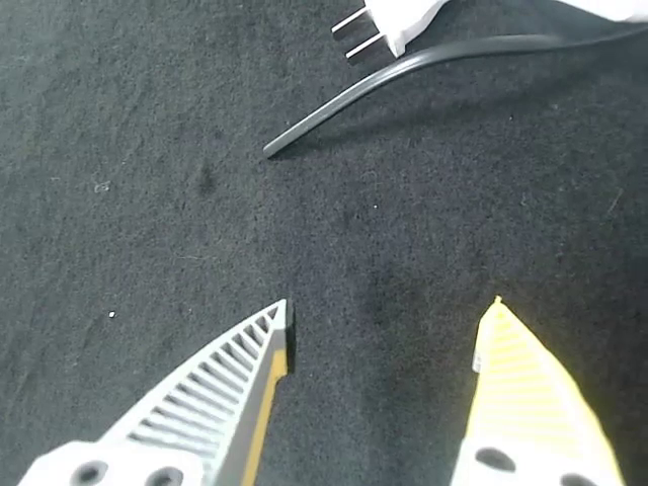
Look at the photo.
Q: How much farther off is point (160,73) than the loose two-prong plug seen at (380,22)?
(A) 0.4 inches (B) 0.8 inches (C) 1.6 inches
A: C
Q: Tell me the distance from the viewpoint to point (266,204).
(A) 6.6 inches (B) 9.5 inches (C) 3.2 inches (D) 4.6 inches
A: A
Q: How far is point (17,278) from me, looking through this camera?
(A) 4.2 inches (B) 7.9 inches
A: B
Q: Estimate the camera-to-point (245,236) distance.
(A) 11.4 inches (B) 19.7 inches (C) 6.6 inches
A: C
